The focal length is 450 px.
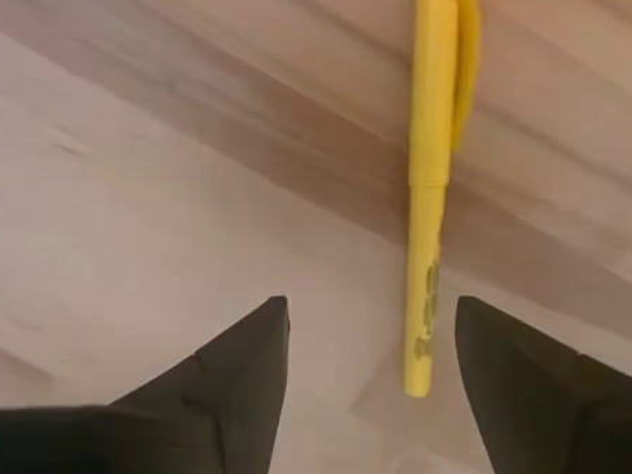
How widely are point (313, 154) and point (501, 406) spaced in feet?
0.30

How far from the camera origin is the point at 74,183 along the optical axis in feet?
0.50

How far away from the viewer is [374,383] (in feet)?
0.54

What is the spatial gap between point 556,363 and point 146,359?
0.484 ft

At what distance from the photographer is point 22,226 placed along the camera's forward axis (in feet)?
0.52

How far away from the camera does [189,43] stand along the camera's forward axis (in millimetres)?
136

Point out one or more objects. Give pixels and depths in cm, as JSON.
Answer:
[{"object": "yellow marker", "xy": [427, 196], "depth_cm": 13.6}]

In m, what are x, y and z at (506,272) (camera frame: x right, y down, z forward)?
(0.064, 0.012, 0.147)

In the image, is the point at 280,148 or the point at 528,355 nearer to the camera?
the point at 528,355

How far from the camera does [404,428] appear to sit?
6.70 inches

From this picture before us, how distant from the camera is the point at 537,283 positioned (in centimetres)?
14.7

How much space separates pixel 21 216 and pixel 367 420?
0.14 meters

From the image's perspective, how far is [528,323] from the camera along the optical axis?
0.15 m

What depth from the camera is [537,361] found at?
7.1 centimetres

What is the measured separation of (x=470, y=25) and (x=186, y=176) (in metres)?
0.10

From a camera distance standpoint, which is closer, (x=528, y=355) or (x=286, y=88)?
(x=528, y=355)

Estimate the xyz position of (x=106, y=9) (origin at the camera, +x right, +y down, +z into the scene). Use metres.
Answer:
(-0.062, -0.068, 0.135)

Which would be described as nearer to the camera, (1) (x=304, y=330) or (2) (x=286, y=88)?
(2) (x=286, y=88)
